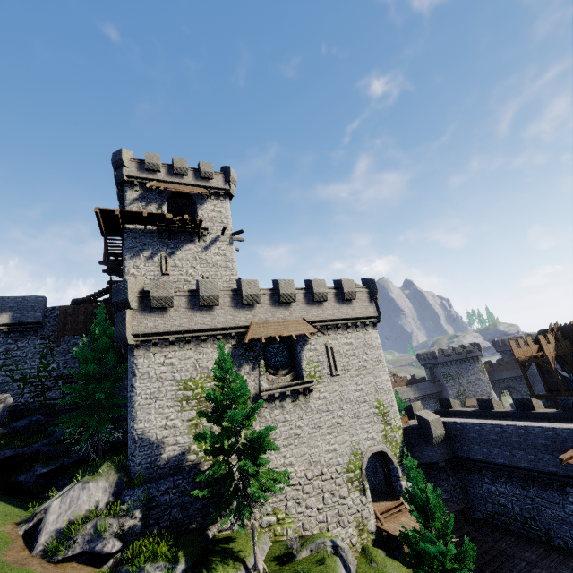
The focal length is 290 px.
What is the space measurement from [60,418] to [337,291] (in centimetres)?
2355

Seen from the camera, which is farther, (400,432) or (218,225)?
(218,225)

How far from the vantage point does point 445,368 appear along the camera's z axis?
66.2 meters

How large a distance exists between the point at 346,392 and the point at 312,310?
6884 millimetres

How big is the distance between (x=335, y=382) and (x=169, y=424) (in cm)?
1197

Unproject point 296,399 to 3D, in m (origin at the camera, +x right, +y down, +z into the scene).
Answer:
(0.74, 8.12, 20.55)

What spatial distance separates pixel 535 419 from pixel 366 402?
40.2 feet

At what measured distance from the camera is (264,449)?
1430 centimetres

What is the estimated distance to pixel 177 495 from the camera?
15.4 meters

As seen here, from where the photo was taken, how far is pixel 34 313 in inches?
1042

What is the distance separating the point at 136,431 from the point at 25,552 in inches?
235

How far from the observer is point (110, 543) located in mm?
13031

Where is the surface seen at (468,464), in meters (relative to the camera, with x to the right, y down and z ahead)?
(14.17, 13.82, 22.28)

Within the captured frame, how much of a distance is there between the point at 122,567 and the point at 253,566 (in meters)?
5.70

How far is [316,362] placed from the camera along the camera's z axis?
875 inches

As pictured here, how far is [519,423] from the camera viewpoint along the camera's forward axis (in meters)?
19.0

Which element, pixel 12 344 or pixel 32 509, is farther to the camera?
pixel 12 344

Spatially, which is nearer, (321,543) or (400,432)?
(321,543)

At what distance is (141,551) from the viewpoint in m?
12.5

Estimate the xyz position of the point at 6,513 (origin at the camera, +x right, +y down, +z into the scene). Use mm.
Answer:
(-15213, 12341, 15578)

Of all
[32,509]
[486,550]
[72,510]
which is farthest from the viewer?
[486,550]

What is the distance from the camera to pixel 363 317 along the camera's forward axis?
25125 mm

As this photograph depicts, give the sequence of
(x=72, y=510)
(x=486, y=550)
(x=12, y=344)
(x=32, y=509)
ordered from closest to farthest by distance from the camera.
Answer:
(x=72, y=510) → (x=32, y=509) → (x=486, y=550) → (x=12, y=344)
